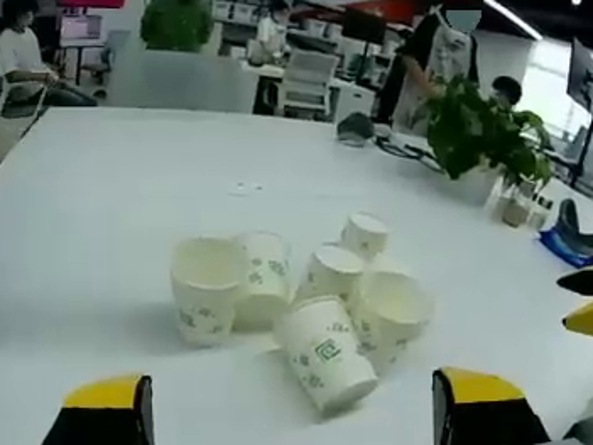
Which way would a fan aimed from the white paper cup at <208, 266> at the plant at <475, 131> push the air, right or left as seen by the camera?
right

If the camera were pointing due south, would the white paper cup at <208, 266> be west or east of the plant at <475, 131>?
east

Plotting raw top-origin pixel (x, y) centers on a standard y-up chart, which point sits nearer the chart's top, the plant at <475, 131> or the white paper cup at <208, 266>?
the white paper cup

